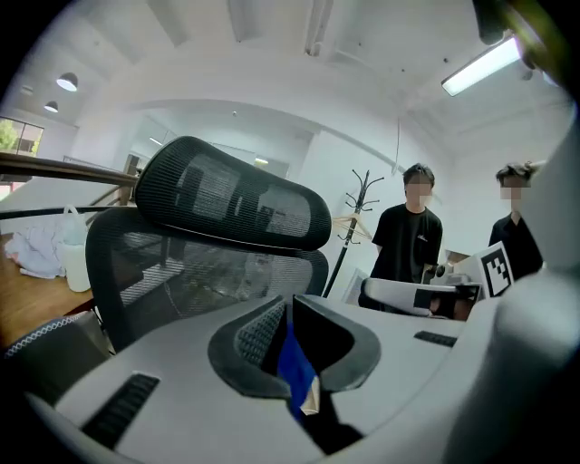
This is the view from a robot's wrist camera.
**Identify the one closer to the camera: the point at [292, 272] or the point at [380, 209].
Options: the point at [380, 209] | the point at [292, 272]**
the point at [292, 272]

**How much larger is the depth of the point at [242, 109] than that of the point at [191, 236]?
Options: 2.182 m | 0.288 m | 0.566 m | 1.111 m**
1.111 m

**If I'm looking through this camera, how far away is the point at [219, 136]?
Options: 2.765 m | 1.934 m | 3.954 m**
2.765 m

**In this photo, does the point at [194, 277] lie less than 0.33 m from the point the shot was taken from?
Options: No | Yes**
Yes

**Find the depth of the point at [225, 171].
Options: 0.106 m | 0.217 m**
0.217 m

